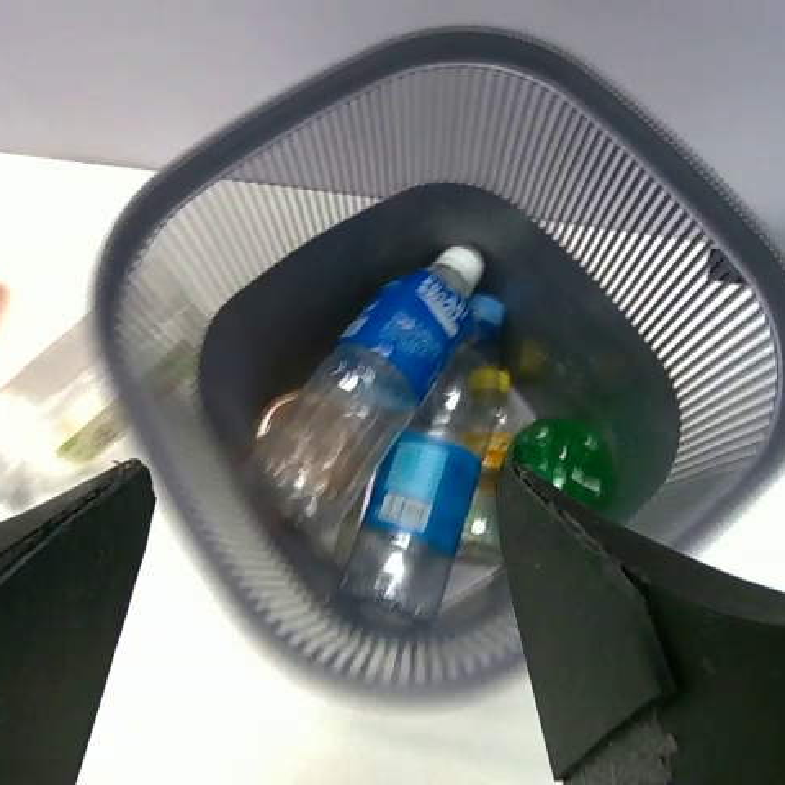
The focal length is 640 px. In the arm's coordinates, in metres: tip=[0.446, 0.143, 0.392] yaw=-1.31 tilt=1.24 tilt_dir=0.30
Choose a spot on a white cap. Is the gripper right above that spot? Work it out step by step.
White cap: at (465, 260)
Where the gripper would land: (381, 572)
Offset right in the picture: about 0.057 m
Offset up in the picture: about 0.195 m
Picture right, in the arm's axes = (cos(yaw), sin(yaw)) = (cos(-1.31), sin(-1.31)) = (0.258, -0.966)
Picture up, in the arm's axes = (-sin(yaw), cos(yaw)) = (0.966, 0.258)
Move = offset right * picture right + offset up * picture up = 0.057 * (0.258, -0.966) + 0.195 * (0.966, 0.258) = (0.203, -0.005) m
Target = tip + move = (0.446, 0.143) + (0.203, -0.005) = (0.649, 0.138) m
Length of the move = sqrt(0.203^2 + (-0.005)^2) = 0.203 m
Lined up (within 0.02 m)? 0.203 >= 0.02, so no
